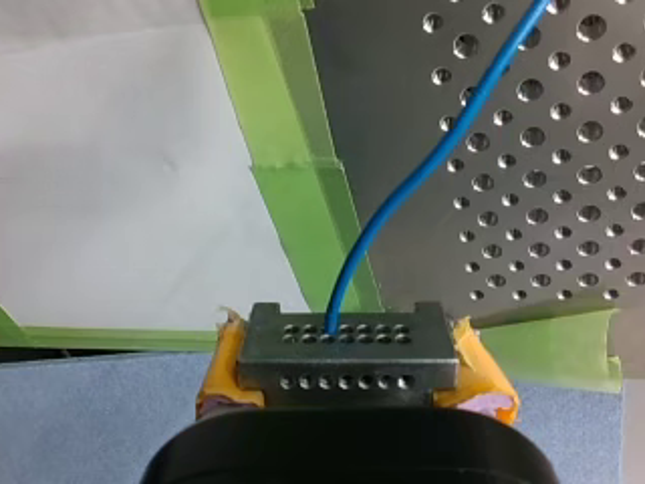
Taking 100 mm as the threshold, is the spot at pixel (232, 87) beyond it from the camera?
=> Yes
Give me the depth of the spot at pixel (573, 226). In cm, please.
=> 25.9 cm
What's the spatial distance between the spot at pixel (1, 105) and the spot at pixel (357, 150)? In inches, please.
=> 7.0 in
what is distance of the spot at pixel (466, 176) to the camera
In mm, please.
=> 253 mm
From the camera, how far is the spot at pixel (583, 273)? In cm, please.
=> 27.6 cm
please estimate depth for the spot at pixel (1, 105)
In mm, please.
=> 302 mm
